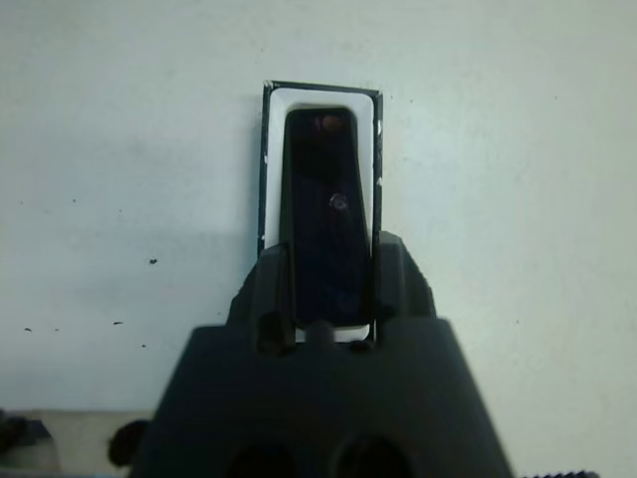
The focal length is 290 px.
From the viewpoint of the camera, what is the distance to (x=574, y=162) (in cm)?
16.2

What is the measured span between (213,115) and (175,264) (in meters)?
0.069

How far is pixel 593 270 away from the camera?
0.161 m

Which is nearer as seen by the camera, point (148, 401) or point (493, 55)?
point (148, 401)

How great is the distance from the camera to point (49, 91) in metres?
0.122

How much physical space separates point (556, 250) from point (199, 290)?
182 mm

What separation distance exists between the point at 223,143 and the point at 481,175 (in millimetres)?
128

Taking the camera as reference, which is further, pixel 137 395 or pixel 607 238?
pixel 607 238

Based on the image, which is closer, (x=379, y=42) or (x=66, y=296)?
(x=66, y=296)

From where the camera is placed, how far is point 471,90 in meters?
0.153

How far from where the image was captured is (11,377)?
11.6 centimetres

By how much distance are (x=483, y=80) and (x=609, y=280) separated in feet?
0.428

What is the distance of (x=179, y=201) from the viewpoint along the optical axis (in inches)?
5.09

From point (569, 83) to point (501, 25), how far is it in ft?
0.168

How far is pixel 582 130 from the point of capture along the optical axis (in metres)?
0.164

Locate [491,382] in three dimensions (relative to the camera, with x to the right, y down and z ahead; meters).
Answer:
(0.082, 0.064, 0.148)

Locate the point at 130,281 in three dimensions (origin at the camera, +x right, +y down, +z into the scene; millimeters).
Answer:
(-84, 11, 125)

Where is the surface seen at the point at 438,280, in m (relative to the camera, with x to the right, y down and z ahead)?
(0.054, 0.012, 0.146)

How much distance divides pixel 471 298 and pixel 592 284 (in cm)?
7.5

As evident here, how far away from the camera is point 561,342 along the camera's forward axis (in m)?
0.156

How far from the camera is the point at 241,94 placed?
0.443ft
